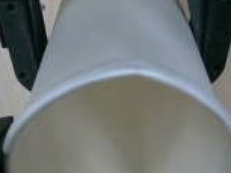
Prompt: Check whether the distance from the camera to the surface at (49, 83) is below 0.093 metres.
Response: yes

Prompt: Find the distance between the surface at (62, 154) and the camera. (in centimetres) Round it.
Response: Close to 7 centimetres.

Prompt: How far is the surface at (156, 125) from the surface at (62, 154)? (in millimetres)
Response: ~22 millimetres

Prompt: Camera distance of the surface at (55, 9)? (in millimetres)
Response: Estimated at 197 millimetres.

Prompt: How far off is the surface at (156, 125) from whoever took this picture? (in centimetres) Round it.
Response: I'd say 7 centimetres.

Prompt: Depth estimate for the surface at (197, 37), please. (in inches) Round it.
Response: That's 4 inches.

